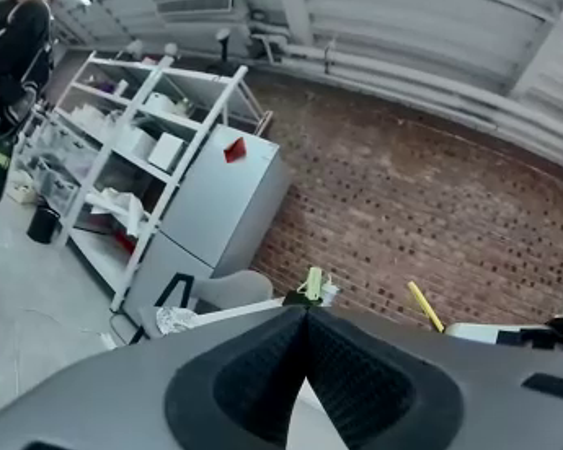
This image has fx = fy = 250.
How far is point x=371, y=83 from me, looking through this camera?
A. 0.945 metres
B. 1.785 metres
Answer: B. 1.785 metres
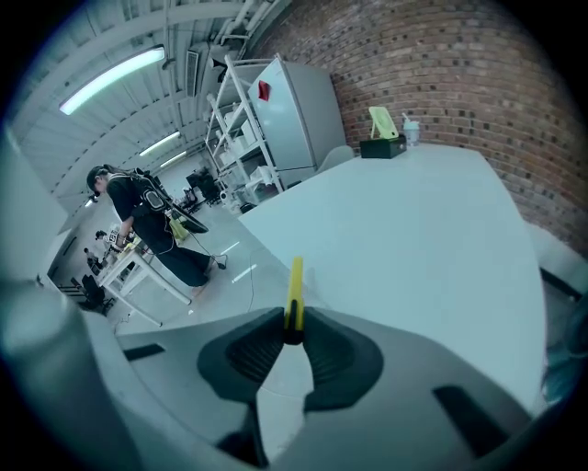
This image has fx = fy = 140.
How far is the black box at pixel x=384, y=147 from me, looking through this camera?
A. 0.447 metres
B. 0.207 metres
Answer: A. 0.447 metres
